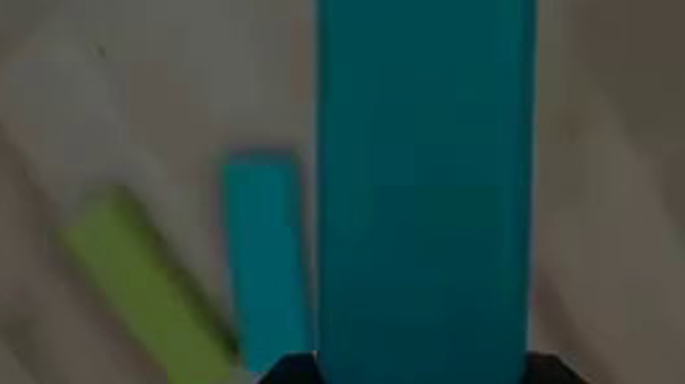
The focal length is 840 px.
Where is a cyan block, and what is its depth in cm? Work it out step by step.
Pixel: (426, 212)
Edges: (318, 248), (529, 249)
Span in pixels = √((529 − 318)² + (249 − 248)²) = 211 px
Actual span ≈ 2.3 cm
Distance = focal length × actual span ÷ span in pixels = 840 × 2.3 ÷ 211 = 9.2 cm
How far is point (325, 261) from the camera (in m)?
0.092
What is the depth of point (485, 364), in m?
0.093
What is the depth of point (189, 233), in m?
0.298
